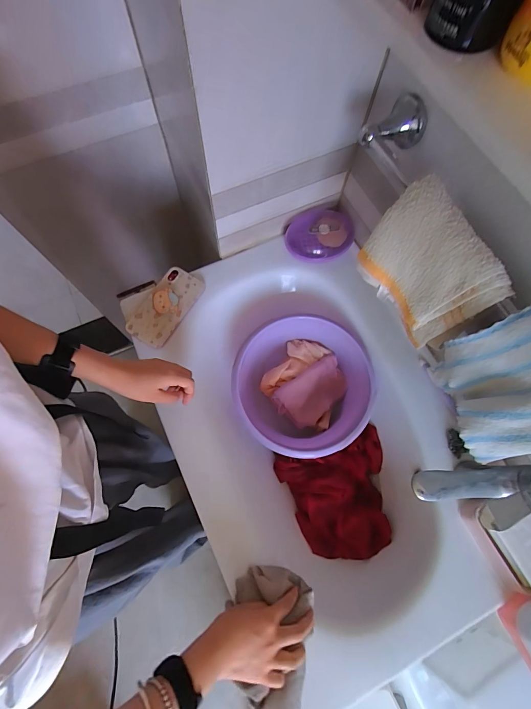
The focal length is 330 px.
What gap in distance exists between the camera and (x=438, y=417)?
1.854 ft

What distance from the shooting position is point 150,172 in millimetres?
749

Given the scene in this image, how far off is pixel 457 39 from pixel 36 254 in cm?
156.7

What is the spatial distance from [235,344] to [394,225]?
1.177ft

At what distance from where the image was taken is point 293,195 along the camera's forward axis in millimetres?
577

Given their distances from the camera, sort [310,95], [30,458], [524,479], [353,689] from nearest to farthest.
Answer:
1. [30,458]
2. [524,479]
3. [353,689]
4. [310,95]

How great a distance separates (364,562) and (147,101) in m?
0.921

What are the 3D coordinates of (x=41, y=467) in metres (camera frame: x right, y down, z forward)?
(-0.194, 0.098, 0.285)

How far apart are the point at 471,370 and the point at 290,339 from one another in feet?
1.151

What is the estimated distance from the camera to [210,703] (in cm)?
105.8

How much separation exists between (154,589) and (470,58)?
1467mm

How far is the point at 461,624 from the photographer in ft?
1.509

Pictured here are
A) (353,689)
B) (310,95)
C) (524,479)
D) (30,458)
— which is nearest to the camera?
(30,458)

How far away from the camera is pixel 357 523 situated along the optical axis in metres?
0.578

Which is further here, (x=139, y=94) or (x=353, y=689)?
(x=139, y=94)

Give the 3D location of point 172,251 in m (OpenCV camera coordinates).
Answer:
(-0.267, -0.293, 0.941)

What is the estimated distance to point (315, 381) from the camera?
0.641 metres

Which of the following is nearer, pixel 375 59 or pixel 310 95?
pixel 375 59

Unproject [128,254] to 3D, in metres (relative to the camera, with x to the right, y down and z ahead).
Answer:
(-0.379, -0.276, 0.908)

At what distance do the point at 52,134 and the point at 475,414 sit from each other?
0.807 meters

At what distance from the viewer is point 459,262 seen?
1.155 feet

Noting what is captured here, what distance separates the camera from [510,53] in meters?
0.229
